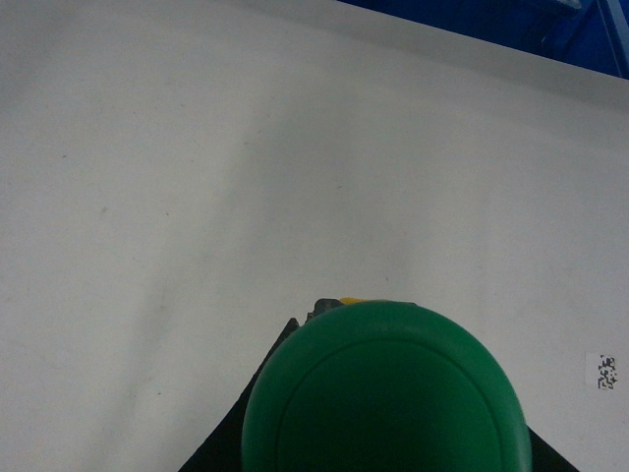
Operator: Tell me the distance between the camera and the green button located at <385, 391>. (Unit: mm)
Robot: 62mm
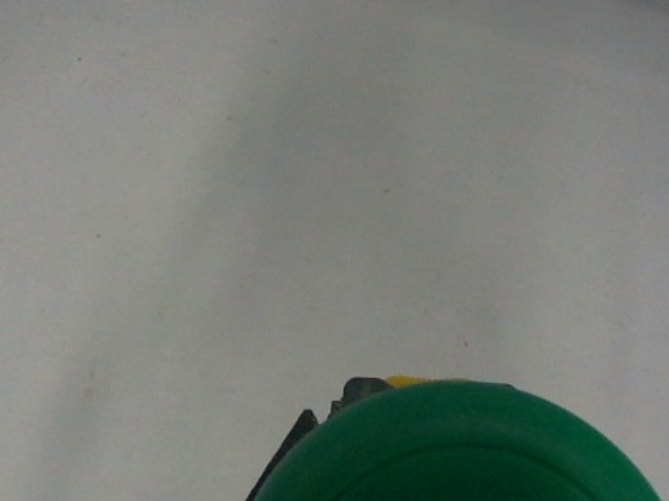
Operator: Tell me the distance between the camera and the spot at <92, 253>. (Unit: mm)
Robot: 219mm
